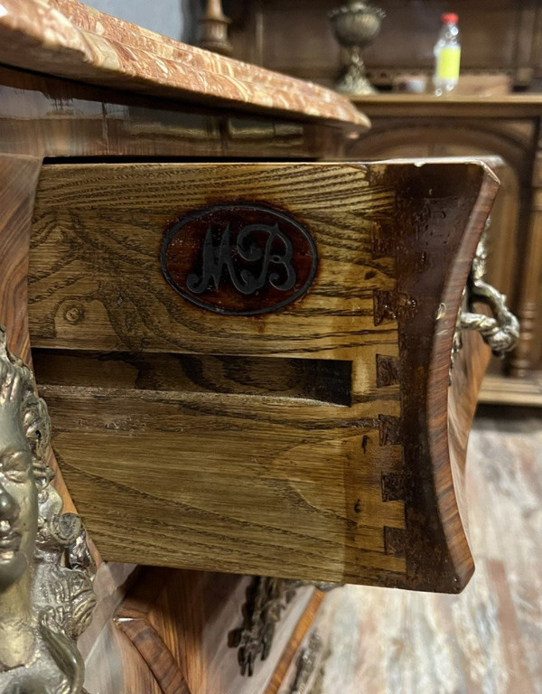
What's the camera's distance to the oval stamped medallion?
About 37.0 centimetres
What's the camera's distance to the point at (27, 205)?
About 37.2 centimetres
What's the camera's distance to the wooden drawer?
About 39.3 centimetres
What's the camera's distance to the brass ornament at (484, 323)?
About 46.5 centimetres
